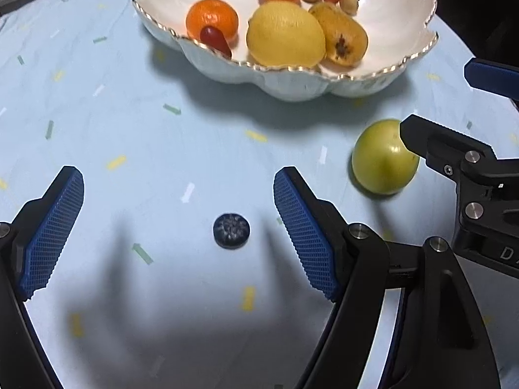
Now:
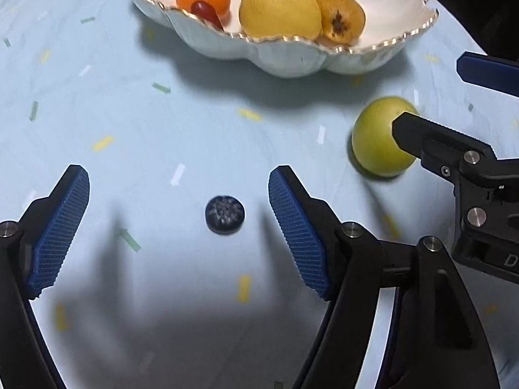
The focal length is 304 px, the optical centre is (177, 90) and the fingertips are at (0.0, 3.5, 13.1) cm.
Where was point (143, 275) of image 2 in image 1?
[154, 288]
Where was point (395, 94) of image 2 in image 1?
[394, 116]
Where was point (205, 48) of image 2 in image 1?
[214, 73]
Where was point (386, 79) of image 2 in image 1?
[387, 99]
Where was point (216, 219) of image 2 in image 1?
[223, 235]
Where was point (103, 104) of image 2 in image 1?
[116, 124]
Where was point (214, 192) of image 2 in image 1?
[221, 210]
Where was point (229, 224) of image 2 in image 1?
[235, 239]
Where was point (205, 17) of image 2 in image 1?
[215, 46]
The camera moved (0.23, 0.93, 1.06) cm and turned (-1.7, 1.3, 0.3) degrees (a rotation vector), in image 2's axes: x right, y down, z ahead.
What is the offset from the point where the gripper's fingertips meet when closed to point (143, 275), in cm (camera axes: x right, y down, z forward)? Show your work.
In image 1: (154, 288)
Lens distortion: too large to triangulate
Estimated depth ≈ 13.7 cm
Right of the camera ≈ -1.8 cm
Down from the camera ≈ 9.7 cm
From the fingertips = (right, down, depth) − fingertips = (-1.8, 9.7, 13.7) − (0.0, 3.5, 13.1) = (-1.8, 6.2, 0.6) cm
Between the fingers? no
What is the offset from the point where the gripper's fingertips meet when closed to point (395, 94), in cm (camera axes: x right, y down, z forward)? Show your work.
In image 1: (394, 116)
Lens distortion: too large to triangulate
Estimated depth ≈ 19.2 cm
Right of the camera ≈ 16.9 cm
Down from the camera ≈ 0.3 cm
From the fingertips = (right, down, depth) − fingertips = (16.9, 0.3, 19.2) − (0.0, 3.5, 13.1) = (16.9, -3.2, 6.1) cm
Between the fingers? no
